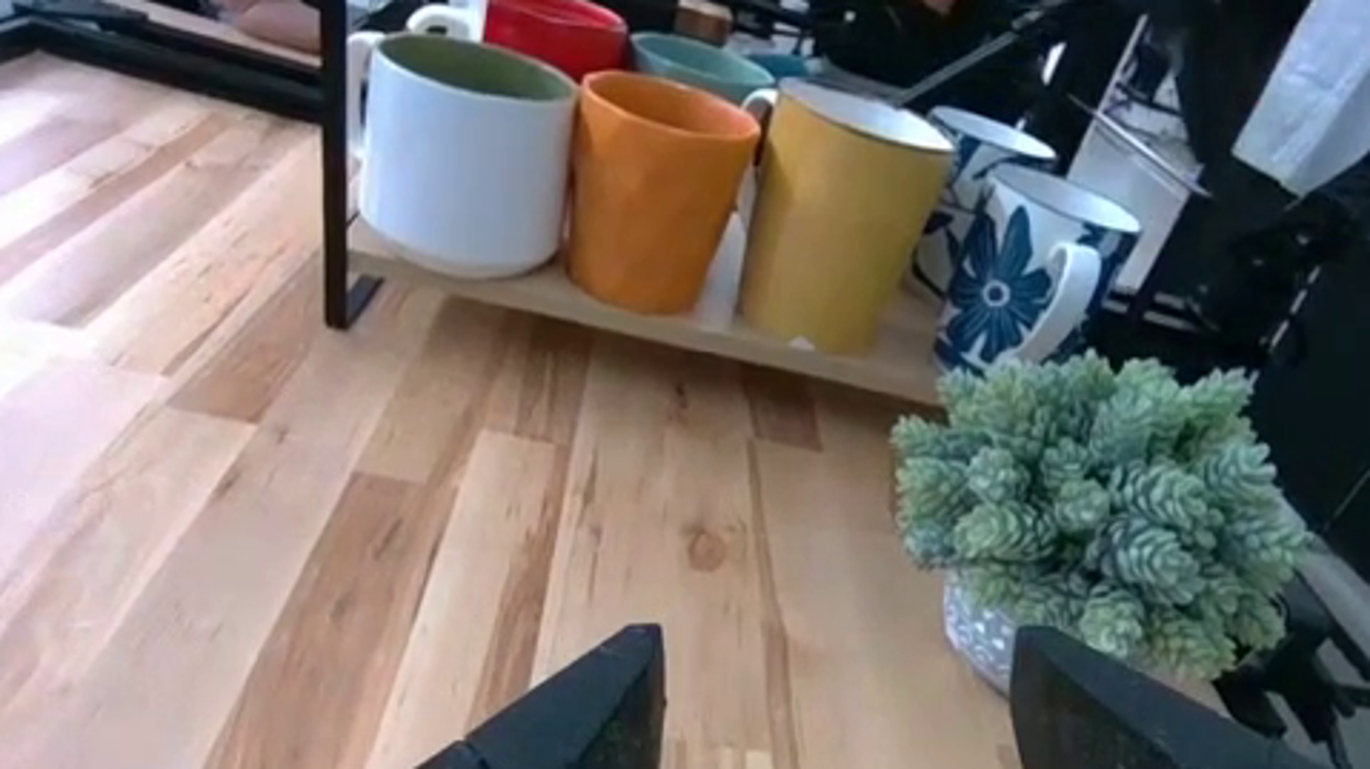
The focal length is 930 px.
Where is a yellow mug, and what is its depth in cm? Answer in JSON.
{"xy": [853, 152], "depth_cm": 43.2}
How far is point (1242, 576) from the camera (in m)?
0.326
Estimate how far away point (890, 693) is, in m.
0.379
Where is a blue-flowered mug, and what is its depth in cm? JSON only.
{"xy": [1051, 241], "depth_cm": 46.2}
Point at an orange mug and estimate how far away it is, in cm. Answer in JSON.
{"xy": [662, 141], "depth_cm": 42.1}
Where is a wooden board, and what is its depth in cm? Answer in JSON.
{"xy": [896, 373], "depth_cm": 51.6}
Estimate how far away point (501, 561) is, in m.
0.374
